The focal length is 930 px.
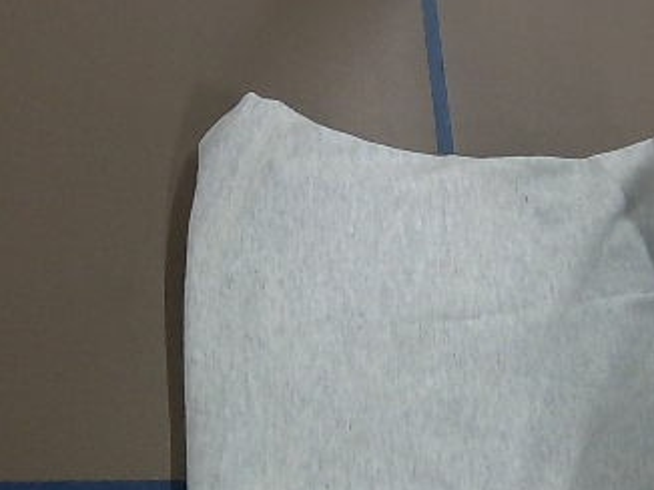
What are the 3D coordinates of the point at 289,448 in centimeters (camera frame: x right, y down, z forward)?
(-1.7, 9.1, 41.9)

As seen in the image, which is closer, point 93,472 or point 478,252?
point 93,472

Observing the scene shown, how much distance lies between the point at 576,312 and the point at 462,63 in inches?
6.29

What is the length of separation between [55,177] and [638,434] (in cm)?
32.2

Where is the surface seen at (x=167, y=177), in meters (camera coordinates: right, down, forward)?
(-0.077, -0.032, 0.453)

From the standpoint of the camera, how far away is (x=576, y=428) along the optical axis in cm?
47.6

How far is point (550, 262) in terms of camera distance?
51.2 cm

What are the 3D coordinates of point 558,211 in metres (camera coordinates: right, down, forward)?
(0.132, -0.019, 0.527)

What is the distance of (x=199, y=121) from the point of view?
471 mm

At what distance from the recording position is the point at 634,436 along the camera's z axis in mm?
485

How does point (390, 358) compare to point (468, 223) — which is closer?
point (390, 358)

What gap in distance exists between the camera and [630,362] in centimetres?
50.1

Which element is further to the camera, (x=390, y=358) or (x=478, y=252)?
(x=478, y=252)

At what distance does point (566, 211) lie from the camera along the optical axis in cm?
52.9

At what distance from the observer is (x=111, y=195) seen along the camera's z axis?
44.0cm

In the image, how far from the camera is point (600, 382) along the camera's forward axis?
49.1cm

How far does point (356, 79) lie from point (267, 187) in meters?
0.090

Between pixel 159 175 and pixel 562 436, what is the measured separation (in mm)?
240

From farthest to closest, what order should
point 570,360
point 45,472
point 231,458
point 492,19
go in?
point 492,19 > point 570,360 > point 231,458 > point 45,472

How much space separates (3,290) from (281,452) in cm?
14.0

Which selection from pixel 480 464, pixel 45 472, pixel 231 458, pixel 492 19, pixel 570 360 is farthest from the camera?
pixel 492 19

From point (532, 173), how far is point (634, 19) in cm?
16.1

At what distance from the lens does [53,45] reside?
45.9 centimetres
